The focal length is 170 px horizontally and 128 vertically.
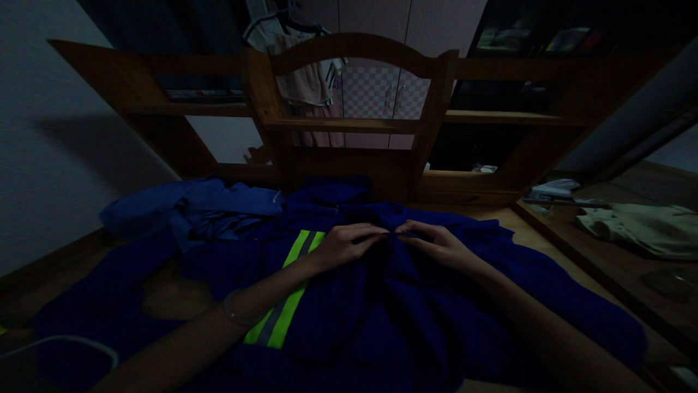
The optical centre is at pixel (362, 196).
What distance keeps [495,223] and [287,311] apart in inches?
16.40

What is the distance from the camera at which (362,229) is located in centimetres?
24.7

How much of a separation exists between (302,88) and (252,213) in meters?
1.10

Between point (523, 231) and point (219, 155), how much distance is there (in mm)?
1438

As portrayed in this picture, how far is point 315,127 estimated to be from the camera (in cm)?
39.6

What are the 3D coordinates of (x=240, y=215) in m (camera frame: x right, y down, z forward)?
(-0.259, 0.053, 0.361)

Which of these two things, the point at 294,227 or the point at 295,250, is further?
the point at 294,227

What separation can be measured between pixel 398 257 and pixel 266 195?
0.35m

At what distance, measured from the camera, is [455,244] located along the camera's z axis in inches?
9.43

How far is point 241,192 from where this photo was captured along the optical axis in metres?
0.40

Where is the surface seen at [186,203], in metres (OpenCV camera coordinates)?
(-0.357, 0.017, 0.342)

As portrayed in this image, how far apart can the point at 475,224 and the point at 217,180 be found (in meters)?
0.59

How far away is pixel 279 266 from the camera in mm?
285

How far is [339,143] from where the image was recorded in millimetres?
1467

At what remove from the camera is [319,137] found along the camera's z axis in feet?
4.18

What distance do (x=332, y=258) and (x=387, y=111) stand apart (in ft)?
5.04

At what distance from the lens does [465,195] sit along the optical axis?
49.0cm

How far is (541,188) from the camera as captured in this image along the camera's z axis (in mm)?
1357

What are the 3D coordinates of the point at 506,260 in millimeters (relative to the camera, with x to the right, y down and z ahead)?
(266, 156, 311)
